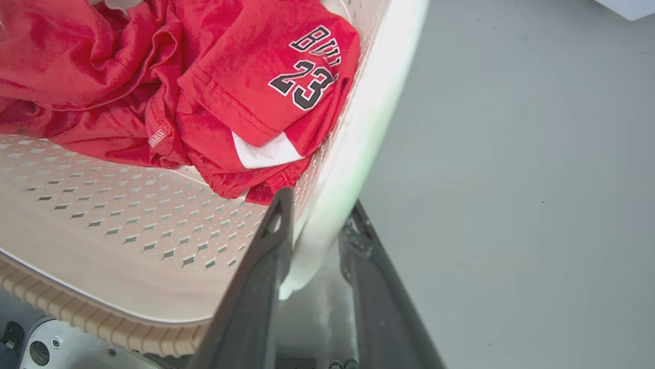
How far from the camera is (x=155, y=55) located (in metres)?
0.200

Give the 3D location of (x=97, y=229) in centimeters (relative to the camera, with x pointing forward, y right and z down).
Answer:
(17.6, -14.7, 2.9)

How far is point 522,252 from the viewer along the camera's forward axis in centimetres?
40.0

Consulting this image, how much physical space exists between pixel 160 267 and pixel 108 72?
0.454 ft

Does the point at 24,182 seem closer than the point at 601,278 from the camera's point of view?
Yes

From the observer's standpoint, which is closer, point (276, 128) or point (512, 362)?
point (276, 128)

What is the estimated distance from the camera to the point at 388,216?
396 millimetres

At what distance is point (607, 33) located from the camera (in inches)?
14.72

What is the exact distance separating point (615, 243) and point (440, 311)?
0.825ft

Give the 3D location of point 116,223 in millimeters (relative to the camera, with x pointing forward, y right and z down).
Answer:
(185, -140, 26)

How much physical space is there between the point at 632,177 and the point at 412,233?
300mm

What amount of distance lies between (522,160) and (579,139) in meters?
0.078

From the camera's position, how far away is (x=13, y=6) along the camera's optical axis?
16.1 cm

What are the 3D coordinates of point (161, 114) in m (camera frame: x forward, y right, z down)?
(0.202, -0.119, -0.050)

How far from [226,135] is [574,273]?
1.555 feet

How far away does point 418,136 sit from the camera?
0.392 meters

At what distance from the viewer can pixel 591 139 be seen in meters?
0.389

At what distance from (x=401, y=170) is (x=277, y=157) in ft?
0.772

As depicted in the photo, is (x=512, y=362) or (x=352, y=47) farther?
(x=512, y=362)

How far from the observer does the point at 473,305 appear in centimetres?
40.4

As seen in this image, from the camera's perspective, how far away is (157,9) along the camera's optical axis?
204 mm
